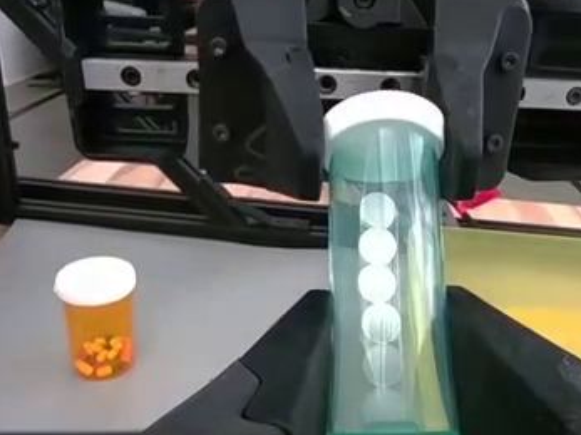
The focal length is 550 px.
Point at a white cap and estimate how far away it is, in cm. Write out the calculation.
Pixel: (96, 283)
Edges: (56, 281), (136, 281)
Size in pixels = 136 - 56 = 80 px
Real size ≈ 4.5 cm
Depth = focal length * real size / size in pixels = 550 * 4.5 / 80 = 30.9 cm
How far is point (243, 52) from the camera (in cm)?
14.4
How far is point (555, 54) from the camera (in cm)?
17.2
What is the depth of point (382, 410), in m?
0.090
